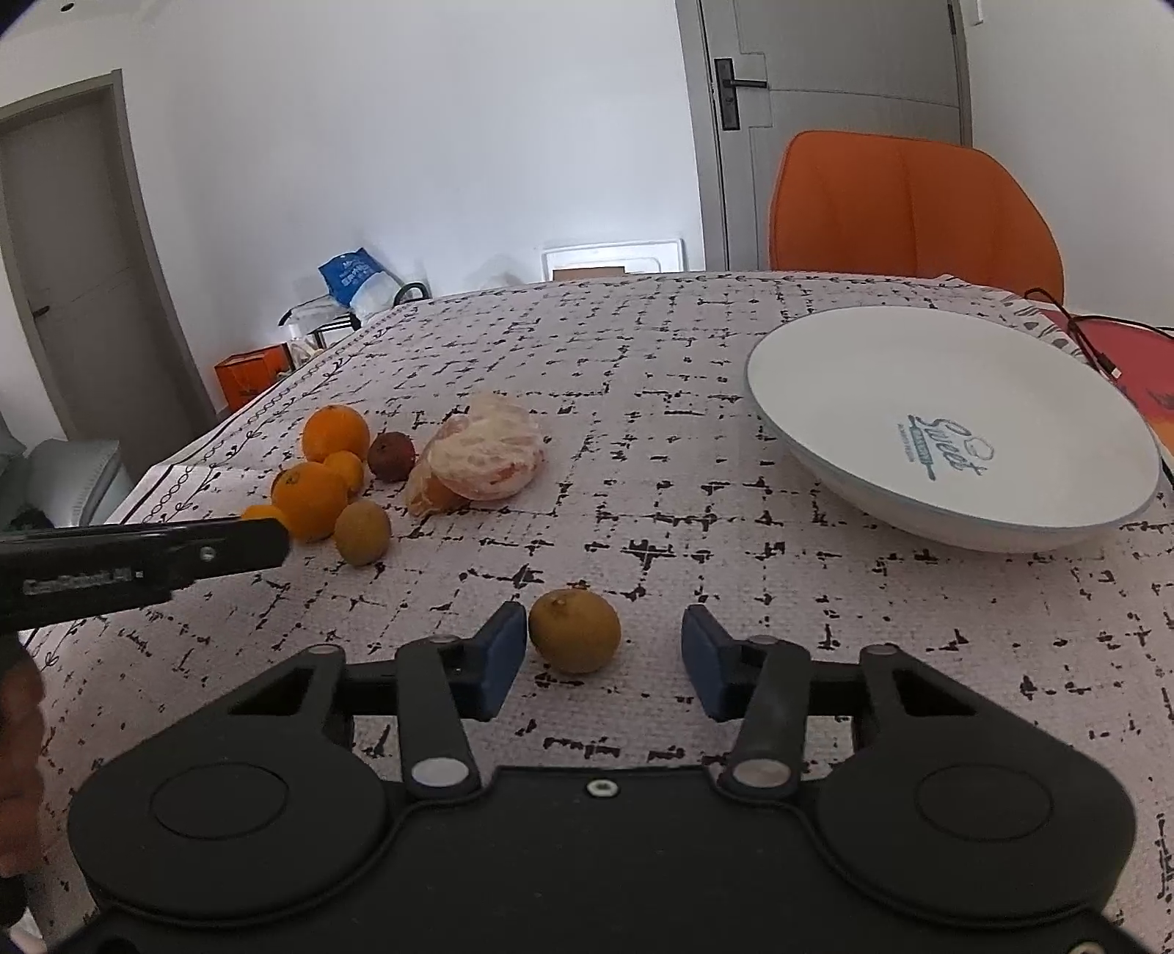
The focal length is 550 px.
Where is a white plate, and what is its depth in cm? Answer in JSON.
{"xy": [960, 428], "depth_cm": 23.5}
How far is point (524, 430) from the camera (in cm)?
26.6
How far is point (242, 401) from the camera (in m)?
2.220
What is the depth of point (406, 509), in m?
0.254
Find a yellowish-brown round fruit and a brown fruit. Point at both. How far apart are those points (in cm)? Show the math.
Yellowish-brown round fruit: at (572, 624), depth ≈ 15.6 cm
Brown fruit: at (393, 452), depth ≈ 26.6 cm
Gap across the image ≈ 11.3 cm
Depth gap = 26.6 − 15.6 = 11.0 cm
Distance = √(gap across the image² + depth gap²) = √(11.3² + 11.0²) = 15.8 cm
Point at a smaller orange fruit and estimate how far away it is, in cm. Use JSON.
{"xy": [312, 494], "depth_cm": 22.8}
